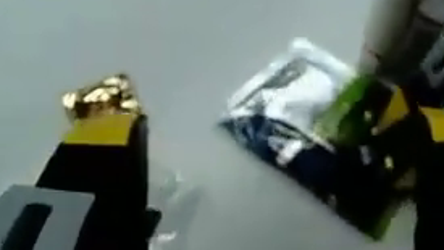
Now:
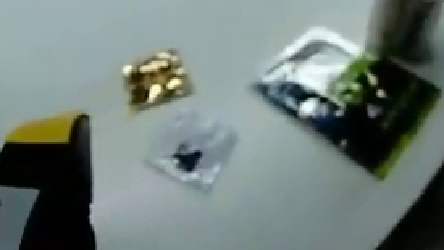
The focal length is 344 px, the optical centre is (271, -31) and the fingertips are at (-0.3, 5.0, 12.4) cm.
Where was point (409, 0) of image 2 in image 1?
[415, 17]
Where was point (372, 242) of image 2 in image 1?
out of view
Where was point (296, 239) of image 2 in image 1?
out of view
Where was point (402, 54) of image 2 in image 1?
[398, 75]
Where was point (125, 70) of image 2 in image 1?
[67, 100]
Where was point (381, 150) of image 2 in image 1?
[377, 205]
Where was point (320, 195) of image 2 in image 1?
out of view
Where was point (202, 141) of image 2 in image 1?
[161, 197]
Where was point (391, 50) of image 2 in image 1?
[388, 74]
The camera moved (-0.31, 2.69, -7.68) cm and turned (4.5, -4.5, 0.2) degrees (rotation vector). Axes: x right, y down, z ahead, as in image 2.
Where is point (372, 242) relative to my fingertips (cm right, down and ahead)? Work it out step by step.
In image 1: out of view, so can't triangulate
Estimated depth: about 17.9 cm
Right of the camera: about 7.2 cm
Down from the camera: about 19.4 cm
From the fingertips = (right, down, depth) - fingertips = (7.2, 19.4, 17.9) - (-0.3, 5.0, 12.4) = (7.5, 14.4, 5.5) cm
If I closed now, would that point be between the fingertips? no
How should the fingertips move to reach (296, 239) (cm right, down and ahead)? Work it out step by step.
In image 1: out of view, so can't triangulate
Estimated depth: about 18.6 cm
Right of the camera: about 1.8 cm
Down from the camera: about 19.0 cm
From the fingertips = (right, down, depth) - fingertips = (1.8, 19.0, 18.6) - (-0.3, 5.0, 12.4) = (2.1, 14.0, 6.2) cm
If I closed now, would that point be between the fingertips? no
